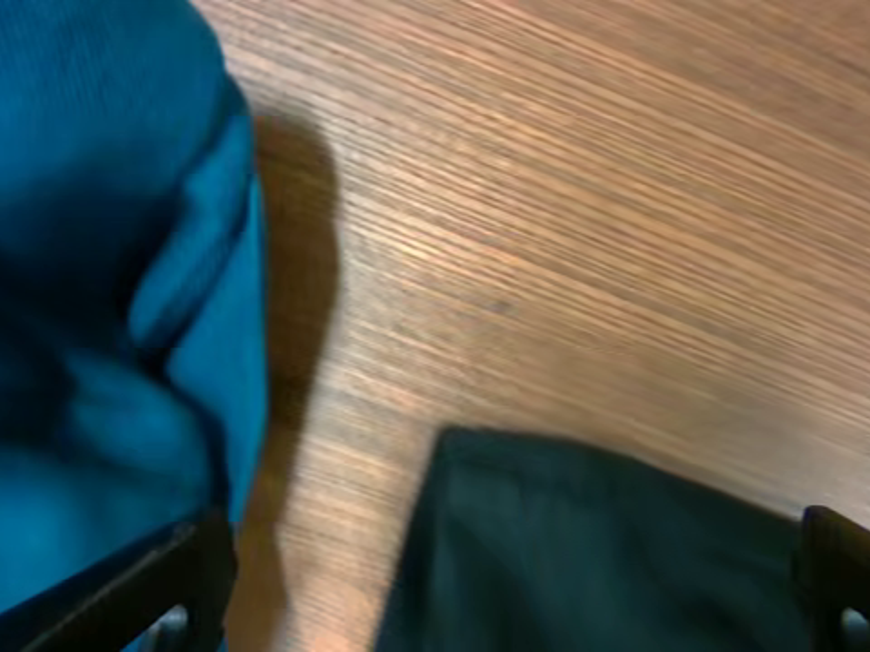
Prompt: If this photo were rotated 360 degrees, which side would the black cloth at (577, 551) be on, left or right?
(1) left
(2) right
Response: 2

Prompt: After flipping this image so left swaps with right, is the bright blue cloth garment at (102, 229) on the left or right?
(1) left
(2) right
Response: 2

